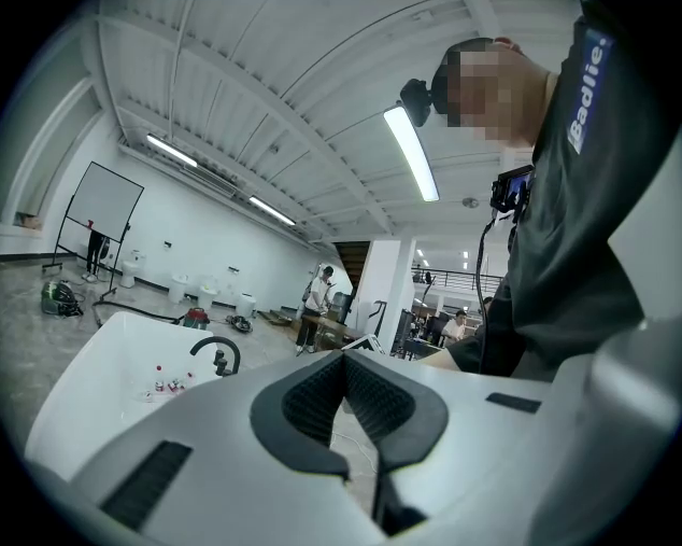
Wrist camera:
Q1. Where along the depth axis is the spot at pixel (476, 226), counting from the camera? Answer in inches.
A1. Approximately 87 inches.

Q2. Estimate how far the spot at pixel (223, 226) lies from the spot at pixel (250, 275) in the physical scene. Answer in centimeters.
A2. Just about 154 centimeters.

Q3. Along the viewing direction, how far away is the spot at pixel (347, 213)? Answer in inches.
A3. Depth: 135 inches.

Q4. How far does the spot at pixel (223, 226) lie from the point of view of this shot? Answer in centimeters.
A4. About 367 centimeters.

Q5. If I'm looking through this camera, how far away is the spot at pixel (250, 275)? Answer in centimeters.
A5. Estimated at 437 centimeters.

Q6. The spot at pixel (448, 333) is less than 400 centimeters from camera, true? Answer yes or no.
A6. yes

